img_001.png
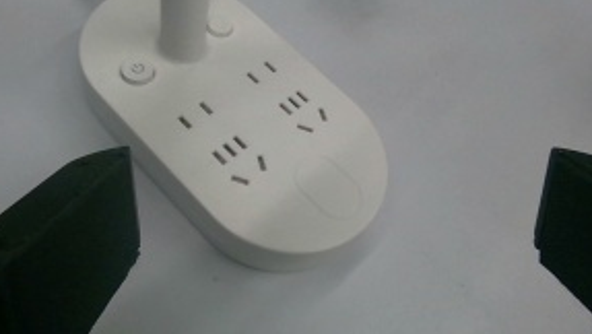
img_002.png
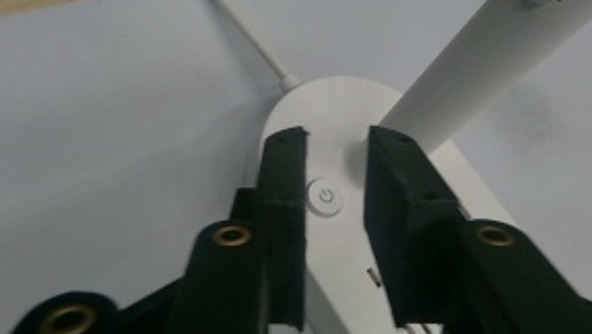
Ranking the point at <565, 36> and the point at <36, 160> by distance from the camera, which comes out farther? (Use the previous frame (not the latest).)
The point at <565, 36>
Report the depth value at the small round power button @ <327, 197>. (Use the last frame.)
About 18.0 centimetres
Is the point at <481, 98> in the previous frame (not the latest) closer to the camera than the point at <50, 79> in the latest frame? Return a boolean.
False
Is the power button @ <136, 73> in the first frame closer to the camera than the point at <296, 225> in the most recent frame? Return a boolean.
False
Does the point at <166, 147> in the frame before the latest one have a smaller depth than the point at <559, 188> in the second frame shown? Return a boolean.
True
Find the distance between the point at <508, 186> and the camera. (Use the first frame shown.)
About 27.6 centimetres
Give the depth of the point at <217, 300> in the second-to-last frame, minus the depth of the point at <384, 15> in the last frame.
-7.8 centimetres
